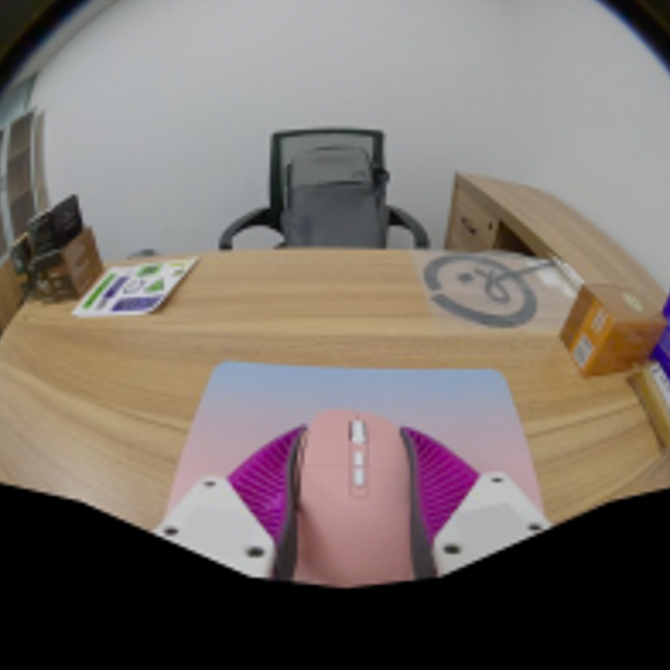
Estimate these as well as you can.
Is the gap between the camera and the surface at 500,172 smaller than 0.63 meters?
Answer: no
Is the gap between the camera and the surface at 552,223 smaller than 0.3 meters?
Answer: no
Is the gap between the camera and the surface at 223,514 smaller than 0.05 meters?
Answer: no
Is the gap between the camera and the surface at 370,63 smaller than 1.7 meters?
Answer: yes
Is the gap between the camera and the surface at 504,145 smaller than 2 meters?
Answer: yes
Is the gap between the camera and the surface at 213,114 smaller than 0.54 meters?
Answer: no
